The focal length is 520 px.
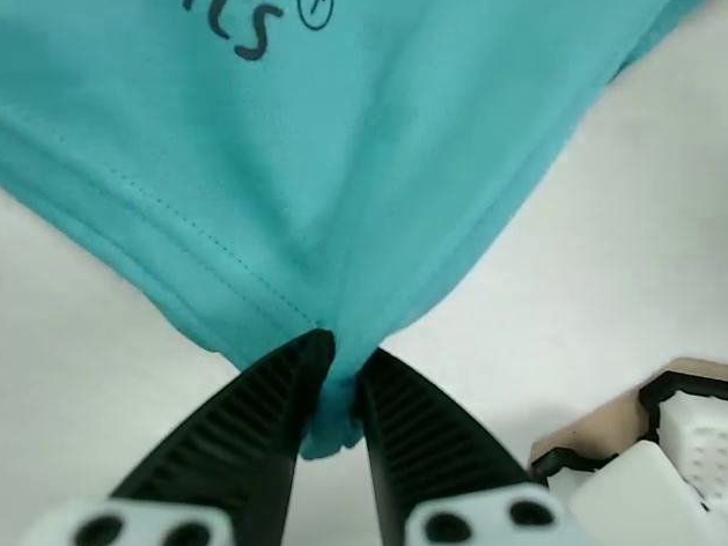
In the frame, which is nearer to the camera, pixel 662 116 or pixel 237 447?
pixel 237 447

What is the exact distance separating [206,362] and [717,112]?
0.611ft

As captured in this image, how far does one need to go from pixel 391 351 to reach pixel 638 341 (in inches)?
3.66

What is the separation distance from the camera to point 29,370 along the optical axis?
186mm

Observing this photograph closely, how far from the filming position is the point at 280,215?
0.160 m

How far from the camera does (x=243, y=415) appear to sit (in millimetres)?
99

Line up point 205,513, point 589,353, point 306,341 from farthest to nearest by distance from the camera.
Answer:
point 589,353
point 306,341
point 205,513

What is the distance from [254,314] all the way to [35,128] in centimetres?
8.0

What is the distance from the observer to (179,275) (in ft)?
0.532

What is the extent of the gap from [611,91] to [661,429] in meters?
0.134

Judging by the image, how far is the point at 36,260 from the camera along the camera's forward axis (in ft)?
0.548

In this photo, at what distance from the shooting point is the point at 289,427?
103 mm

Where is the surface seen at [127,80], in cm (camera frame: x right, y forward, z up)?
(-6.5, 14.5, 5.3)

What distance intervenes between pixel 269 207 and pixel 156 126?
3.9 centimetres

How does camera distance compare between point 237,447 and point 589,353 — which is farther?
point 589,353

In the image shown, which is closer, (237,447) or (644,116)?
(237,447)

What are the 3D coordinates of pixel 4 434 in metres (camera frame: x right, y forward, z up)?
(-0.136, 0.197, -0.061)

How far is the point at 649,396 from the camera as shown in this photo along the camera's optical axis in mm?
208

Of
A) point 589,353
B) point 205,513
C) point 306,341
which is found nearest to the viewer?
point 205,513

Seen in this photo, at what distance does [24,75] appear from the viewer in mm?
140

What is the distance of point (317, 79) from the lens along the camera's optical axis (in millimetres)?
147

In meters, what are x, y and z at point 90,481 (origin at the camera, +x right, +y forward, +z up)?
(-0.110, 0.211, -0.084)

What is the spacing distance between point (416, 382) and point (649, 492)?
0.449ft
